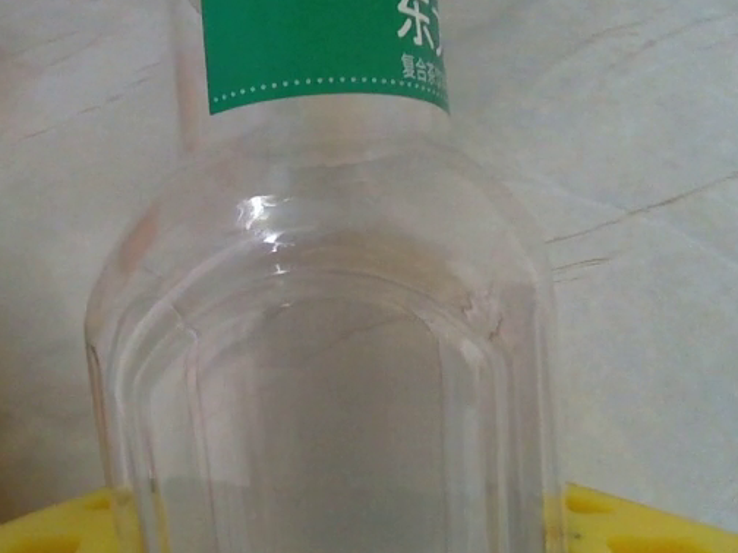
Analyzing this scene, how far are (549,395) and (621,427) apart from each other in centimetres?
1.6

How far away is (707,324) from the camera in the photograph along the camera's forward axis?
0.117 m

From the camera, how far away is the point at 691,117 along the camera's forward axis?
0.117 m

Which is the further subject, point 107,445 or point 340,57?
point 107,445

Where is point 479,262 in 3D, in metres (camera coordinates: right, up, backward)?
(0.022, 0.003, -0.116)

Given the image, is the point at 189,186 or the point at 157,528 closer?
the point at 157,528

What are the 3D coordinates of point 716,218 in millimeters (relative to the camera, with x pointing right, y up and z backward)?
(69, 11, -116)

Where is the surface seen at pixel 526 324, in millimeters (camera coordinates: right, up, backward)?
(32, -10, -117)

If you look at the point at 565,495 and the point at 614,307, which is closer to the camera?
the point at 565,495

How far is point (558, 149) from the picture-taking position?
0.119 metres

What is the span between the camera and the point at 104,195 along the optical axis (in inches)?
5.01

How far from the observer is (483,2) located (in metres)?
0.120

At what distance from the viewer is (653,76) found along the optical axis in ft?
0.384

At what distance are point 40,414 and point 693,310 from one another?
0.472 ft

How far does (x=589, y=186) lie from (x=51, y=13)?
124 millimetres

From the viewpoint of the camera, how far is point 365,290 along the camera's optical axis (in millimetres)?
111

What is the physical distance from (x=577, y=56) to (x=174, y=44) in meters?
0.085

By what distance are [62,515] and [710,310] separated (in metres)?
0.119

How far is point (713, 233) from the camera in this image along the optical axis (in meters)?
0.116

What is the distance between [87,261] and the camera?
0.419 feet
